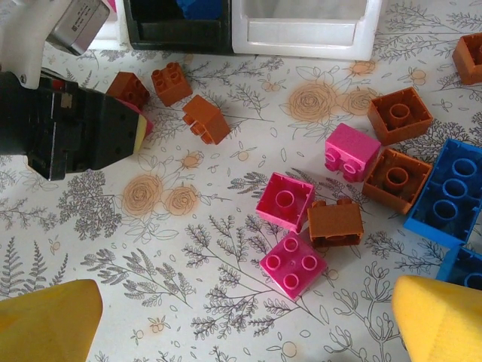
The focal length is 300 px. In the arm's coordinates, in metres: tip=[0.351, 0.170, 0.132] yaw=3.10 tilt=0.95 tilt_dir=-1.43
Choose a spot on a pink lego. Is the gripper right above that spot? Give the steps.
Pink lego: at (350, 150)
Spot straight below the gripper: (290, 314)
Gap right in the image ≈ 0.054 m
Gap up in the image ≈ 0.096 m
Image right, in the arm's axes = (cos(yaw), sin(yaw)) = (cos(3.10), sin(3.10)) = (-0.999, 0.042)
Image up, in the arm's axes = (-sin(yaw), cos(yaw)) = (-0.042, -0.999)
Move = gap right × image right + gap up × image up = 0.054 × (-0.999, 0.042) + 0.096 × (-0.042, -0.999) = (-0.058, -0.094) m
Goal = tip + move = (0.351, 0.170) + (-0.058, -0.094) = (0.293, 0.076) m
Length of the move = √((-0.058)² + (-0.094)²) = 0.110 m
Lined up (within 0.02 m)? 0.110 ≥ 0.02, so no
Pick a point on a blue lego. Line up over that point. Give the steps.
Blue lego: at (444, 214)
Spot straight below the gripper: (290, 314)
Gap right in the image ≈ 0.104 m
Gap up in the image ≈ 0.052 m
Image right, in the arm's axes = (cos(yaw), sin(yaw)) = (cos(3.10), sin(3.10)) = (-0.999, 0.042)
Image up, in the arm's axes = (-sin(yaw), cos(yaw)) = (-0.042, -0.999)
Move = gap right × image right + gap up × image up = 0.104 × (-0.999, 0.042) + 0.052 × (-0.042, -0.999) = (-0.106, -0.048) m
Goal = tip + move = (0.351, 0.170) + (-0.106, -0.048) = (0.245, 0.122) m
Length of the move = √((-0.106)² + (-0.048)²) = 0.116 m
Already lined up (within 0.02 m)? 0.116 ≥ 0.02, so no
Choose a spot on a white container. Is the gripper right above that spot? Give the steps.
White container: at (334, 29)
Spot straight below the gripper: (290, 314)
Gap right in the image ≈ 0.061 m
Gap up in the image ≈ 0.204 m
Image right, in the arm's axes = (cos(yaw), sin(yaw)) = (cos(3.10), sin(3.10)) = (-0.999, 0.042)
Image up, in the arm's axes = (-sin(yaw), cos(yaw)) = (-0.042, -0.999)
Move = gap right × image right + gap up × image up = 0.061 × (-0.999, 0.042) + 0.204 × (-0.042, -0.999) = (-0.070, -0.201) m
Goal = tip + move = (0.351, 0.170) + (-0.070, -0.201) = (0.281, -0.031) m
Length of the move = √((-0.070)² + (-0.201)²) = 0.213 m
Lined up (within 0.02 m)? 0.213 ≥ 0.02, so no
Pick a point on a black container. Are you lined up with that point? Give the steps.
Black container: at (158, 26)
Spot straight below the gripper: (290, 314)
Gap right in the image ≈ -0.101 m
Gap up in the image ≈ 0.264 m
Image right, in the arm's axes = (cos(yaw), sin(yaw)) = (cos(3.10), sin(3.10)) = (-0.999, 0.042)
Image up, in the arm's axes = (-sin(yaw), cos(yaw)) = (-0.042, -0.999)
Move = gap right × image right + gap up × image up = -0.101 × (-0.999, 0.042) + 0.264 × (-0.042, -0.999) = (0.090, -0.268) m
Goal = tip + move = (0.351, 0.170) + (0.090, -0.268) = (0.441, -0.098) m
Length of the move = √(0.090² + (-0.268)²) = 0.283 m
Lined up (within 0.02 m)? 0.283 ≥ 0.02, so no
